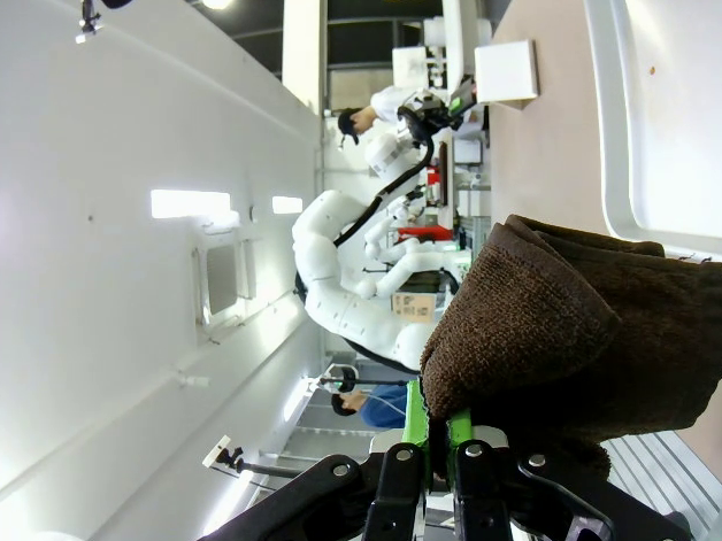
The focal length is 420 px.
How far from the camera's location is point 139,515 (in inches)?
75.18

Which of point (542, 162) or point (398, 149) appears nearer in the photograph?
point (542, 162)

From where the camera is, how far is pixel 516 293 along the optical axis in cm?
11.2

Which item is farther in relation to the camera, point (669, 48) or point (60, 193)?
point (60, 193)

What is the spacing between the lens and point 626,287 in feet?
0.401

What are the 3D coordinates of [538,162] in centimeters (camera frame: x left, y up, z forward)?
(-29.6, 18.1, 64.3)

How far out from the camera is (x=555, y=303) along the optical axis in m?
0.106

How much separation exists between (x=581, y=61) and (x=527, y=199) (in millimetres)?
334

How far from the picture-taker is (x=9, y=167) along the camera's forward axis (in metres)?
1.245

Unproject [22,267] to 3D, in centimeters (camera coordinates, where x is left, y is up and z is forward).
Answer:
(141.2, 2.7, 135.0)

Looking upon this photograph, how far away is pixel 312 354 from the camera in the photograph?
222.57 inches

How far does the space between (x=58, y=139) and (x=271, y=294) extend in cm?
294.1

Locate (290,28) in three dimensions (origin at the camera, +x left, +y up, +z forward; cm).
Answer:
(103.4, 361.6, 548.5)

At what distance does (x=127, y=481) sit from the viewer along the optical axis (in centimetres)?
186.2

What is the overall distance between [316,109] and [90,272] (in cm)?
462.1

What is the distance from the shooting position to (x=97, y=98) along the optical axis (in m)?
1.745

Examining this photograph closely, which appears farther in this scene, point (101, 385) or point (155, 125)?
point (155, 125)

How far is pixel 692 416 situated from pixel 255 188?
404.6 centimetres

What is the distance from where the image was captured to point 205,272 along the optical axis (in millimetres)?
2924

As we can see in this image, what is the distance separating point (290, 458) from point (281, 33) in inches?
224.44

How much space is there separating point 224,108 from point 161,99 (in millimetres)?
911

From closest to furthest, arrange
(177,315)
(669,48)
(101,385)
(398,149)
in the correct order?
(669,48)
(398,149)
(101,385)
(177,315)

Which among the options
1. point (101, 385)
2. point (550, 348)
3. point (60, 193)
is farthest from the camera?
point (101, 385)
